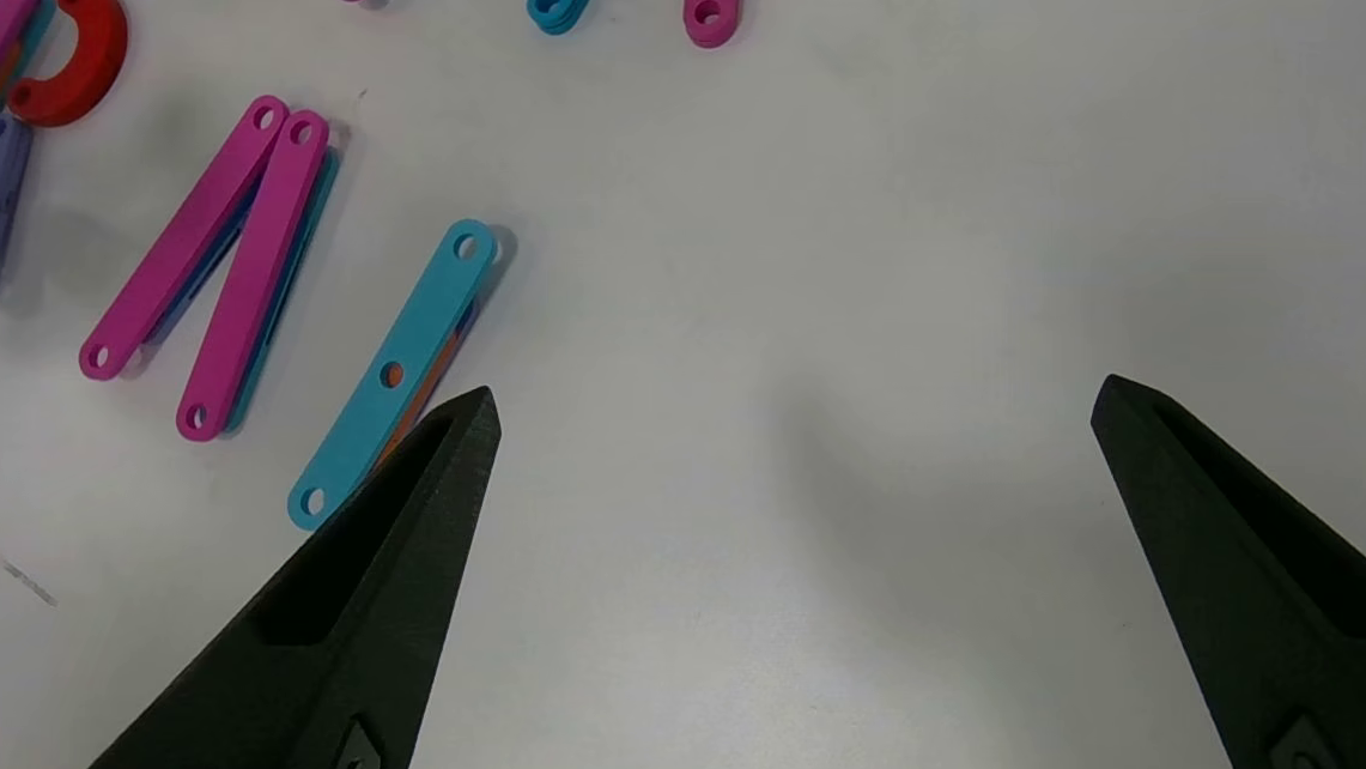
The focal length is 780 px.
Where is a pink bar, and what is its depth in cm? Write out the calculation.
Position in the image: (280, 204)
Edge pixels: (195, 440), (312, 113)
Size in the image = sqrt((312 - 195)^2 + (440 - 113)^2) = 347 px
True size ≈ 12.8 cm
Depth = focal length * true size / size in the image = 780 * 12.8 / 347 = 28.8 cm
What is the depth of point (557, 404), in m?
0.257
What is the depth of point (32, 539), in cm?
30.6
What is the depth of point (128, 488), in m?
0.298
